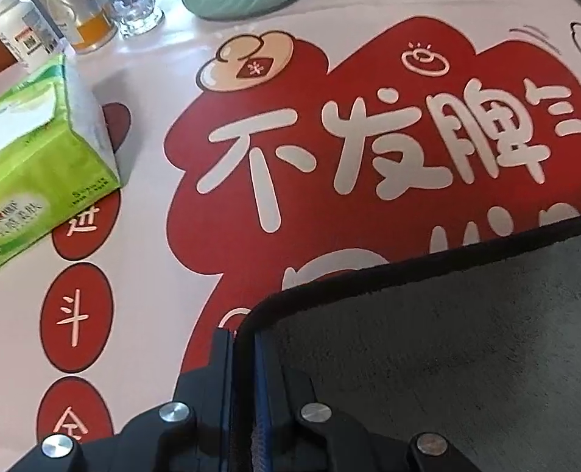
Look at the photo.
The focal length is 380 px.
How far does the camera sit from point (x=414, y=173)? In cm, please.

~19.4 cm

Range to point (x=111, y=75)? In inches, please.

~10.9 in

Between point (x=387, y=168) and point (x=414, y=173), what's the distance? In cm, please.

~1.5 cm

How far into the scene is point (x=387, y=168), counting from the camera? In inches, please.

~7.8 in

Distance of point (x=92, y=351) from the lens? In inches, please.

~6.8 in

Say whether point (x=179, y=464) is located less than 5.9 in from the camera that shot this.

Yes

